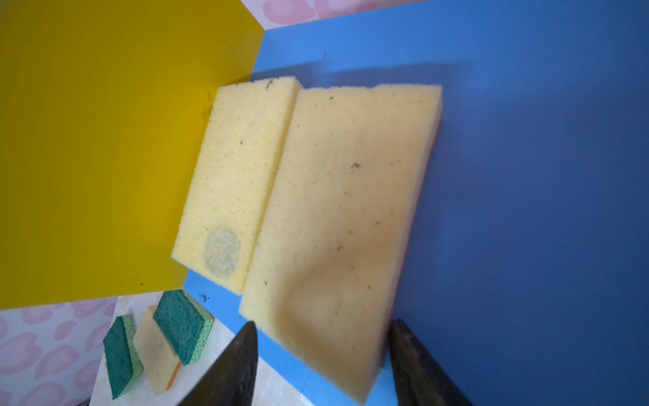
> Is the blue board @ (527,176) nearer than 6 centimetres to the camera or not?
no
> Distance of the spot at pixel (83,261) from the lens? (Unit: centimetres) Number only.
12.3
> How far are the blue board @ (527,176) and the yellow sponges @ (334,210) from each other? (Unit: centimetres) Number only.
7.4
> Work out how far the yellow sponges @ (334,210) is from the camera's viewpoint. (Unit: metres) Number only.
0.096
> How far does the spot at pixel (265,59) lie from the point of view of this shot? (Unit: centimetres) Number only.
17.6
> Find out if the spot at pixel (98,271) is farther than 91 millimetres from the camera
yes
